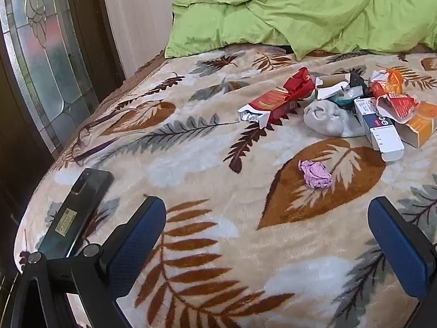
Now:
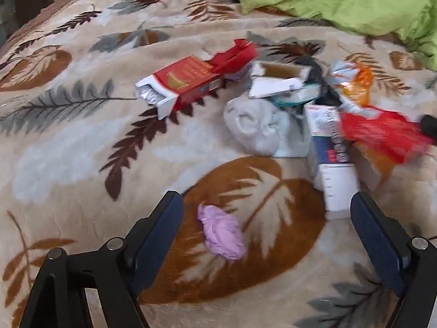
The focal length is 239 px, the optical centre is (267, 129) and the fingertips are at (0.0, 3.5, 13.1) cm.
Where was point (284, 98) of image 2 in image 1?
[340, 97]
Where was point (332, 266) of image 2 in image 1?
[395, 190]
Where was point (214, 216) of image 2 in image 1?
[309, 163]
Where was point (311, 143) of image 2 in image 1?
[363, 121]
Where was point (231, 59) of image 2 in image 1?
[299, 88]
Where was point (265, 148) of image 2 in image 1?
[334, 129]
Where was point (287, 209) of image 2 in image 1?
[357, 162]
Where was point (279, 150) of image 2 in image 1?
[345, 132]
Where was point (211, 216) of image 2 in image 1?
[307, 164]
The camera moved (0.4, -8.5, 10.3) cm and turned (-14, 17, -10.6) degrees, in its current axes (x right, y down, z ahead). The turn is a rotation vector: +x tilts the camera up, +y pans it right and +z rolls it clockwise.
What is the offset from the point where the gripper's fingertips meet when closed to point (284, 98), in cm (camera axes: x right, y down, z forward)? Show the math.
In image 1: (340, 97)
Lens distortion: small
Without the rotation = (340, 97) rotated by (14, -17, 10.6) degrees = (279, 45)
Parallax in y = 45 - 98 = -53 px
Pixels from centre = 45 - 129 = -84 px
Depth = (focal length * move down - pixels from centre * move ahead) / parallax = (239 * (-8.5) - (-84) * 10.3) / (-53) = (-2031.5 - (-865.2)) / (-53) = -1166.3 / (-53) = 22.0 cm
Right of the camera = (x - centre x) * depth / focal length = (284 - 267) * 22.0 / 239 = 1.6 cm
Down from the camera = (y - centre y) * depth / focal length = (98 - 129) * 22.0 / 239 = -2.9 cm
From the fingertips = (right, down, depth) - fingertips = (1.6, -2.9, 22.0) - (0.0, 3.5, 13.1) = (1.6, -6.4, 8.9) cm
Is that point where the fingertips would close? no
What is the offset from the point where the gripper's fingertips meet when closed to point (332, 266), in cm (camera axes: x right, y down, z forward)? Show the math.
In image 1: (395, 190)
Lens distortion: large, but it mostly cancels out here
Without the rotation = (395, 190) rotated by (14, -17, 10.6) degrees = (305, 141)
Parallax in y = 141 - 266 = -125 px
Pixels from centre = 141 - 129 = 12 px
Depth = (focal length * move down - pixels from centre * move ahead) / parallax = (239 * (-8.5) - 12 * 10.3) / (-125) = (-2031.5 - 123.6) / (-125) = -2155.1 / (-125) = 17.2 cm
Right of the camera ≈ 5.5 cm
Down from the camera ≈ 11.6 cm
From the fingertips = (right, down, depth) - fingertips = (5.5, 11.6, 17.2) - (0.0, 3.5, 13.1) = (5.5, 8.1, 4.1) cm
Is that point where the fingertips would close? no
